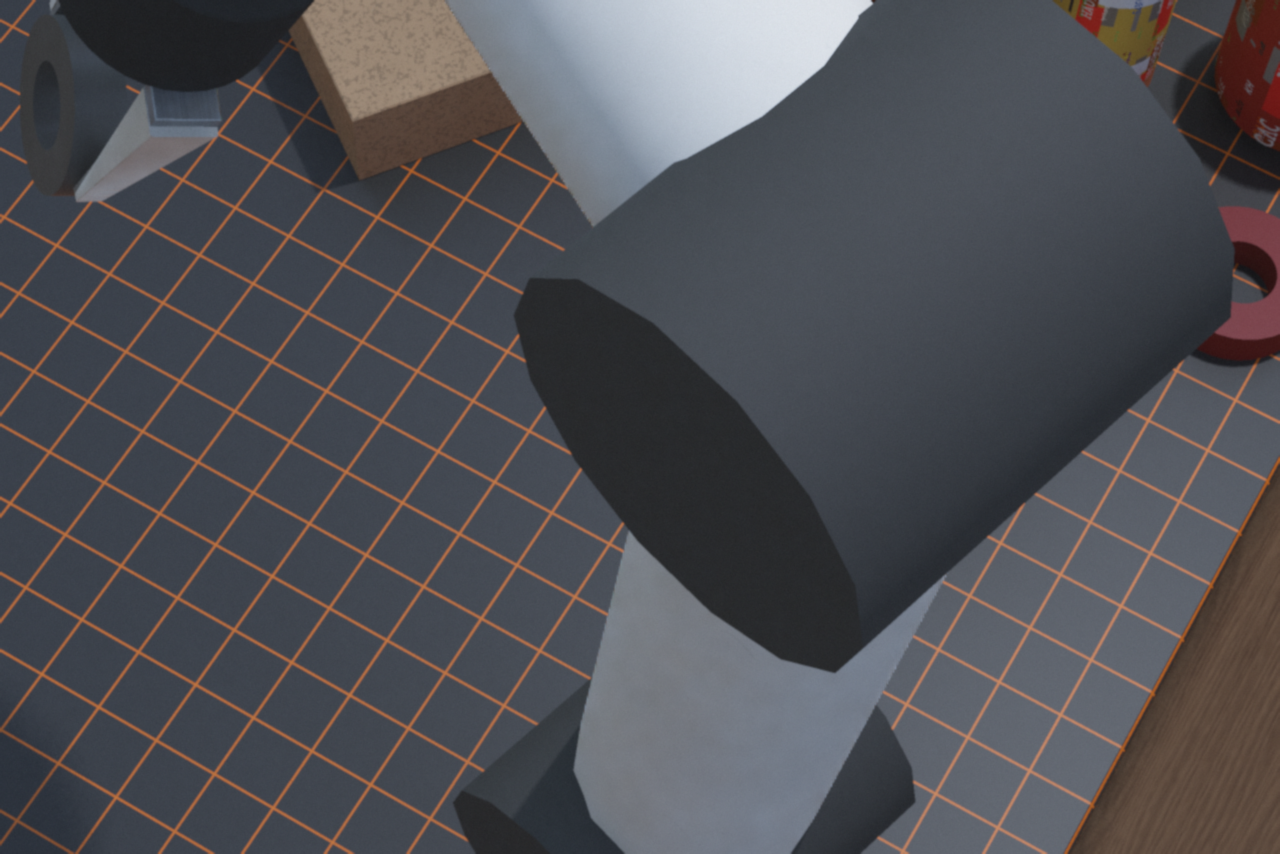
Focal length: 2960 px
### Report the depth value at pixel <314, 765>.
(1) 1.22 metres
(2) 0.76 metres
(1)

### What's the camera depth reading for pixel <1256, 85>?
(1) 4.43 metres
(2) 1.33 metres
(3) 2.43 metres
(2)

### How much distance separates the camera from pixel <308, 633>?
(1) 0.69 metres
(2) 2.24 metres
(3) 1.24 metres
(3)

### What's the distance to pixel <1006, 206> from the camera position?
(1) 1.00 metres
(2) 0.62 metres
(2)

### Give me the depth of pixel <1235, 319>.
(1) 0.31 metres
(2) 0.64 metres
(3) 1.30 metres
(3)

